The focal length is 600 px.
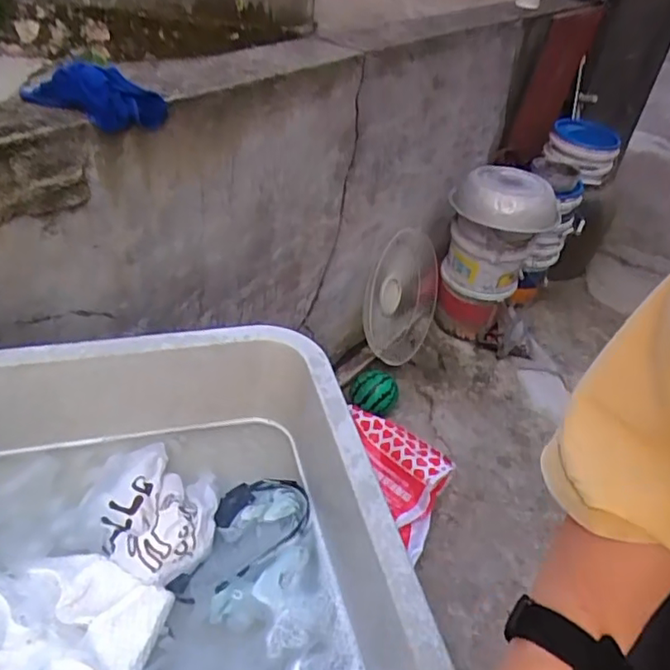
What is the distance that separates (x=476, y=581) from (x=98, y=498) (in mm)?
1003

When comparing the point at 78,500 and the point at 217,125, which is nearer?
the point at 78,500

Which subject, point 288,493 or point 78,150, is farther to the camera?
point 78,150

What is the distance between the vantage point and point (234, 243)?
1.325 metres

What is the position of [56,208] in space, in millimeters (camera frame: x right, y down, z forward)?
(-419, -191, 903)

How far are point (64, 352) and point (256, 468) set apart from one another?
28.6 centimetres

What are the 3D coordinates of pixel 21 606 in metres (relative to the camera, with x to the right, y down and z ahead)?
(-0.326, 0.282, 0.623)

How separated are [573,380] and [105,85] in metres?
1.786

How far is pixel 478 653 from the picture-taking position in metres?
1.293

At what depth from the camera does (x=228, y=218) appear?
4.164ft

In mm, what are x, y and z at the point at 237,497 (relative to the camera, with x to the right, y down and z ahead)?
(-124, 207, 763)

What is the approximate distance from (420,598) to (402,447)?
1.163m

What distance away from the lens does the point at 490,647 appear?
1.296 metres

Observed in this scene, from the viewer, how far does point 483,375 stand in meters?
2.197

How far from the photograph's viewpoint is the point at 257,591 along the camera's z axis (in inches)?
26.12

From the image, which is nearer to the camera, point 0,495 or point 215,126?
point 0,495

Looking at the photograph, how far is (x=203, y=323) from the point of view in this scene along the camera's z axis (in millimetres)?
1346

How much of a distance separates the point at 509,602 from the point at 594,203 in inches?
70.67

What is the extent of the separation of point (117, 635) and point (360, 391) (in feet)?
4.180

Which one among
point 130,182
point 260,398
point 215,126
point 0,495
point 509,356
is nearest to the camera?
point 0,495

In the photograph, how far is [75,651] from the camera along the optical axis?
1.942 ft

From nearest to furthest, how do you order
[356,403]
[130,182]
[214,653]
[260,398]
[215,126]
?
[214,653]
[260,398]
[130,182]
[215,126]
[356,403]

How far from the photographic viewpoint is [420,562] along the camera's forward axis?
148.1 centimetres
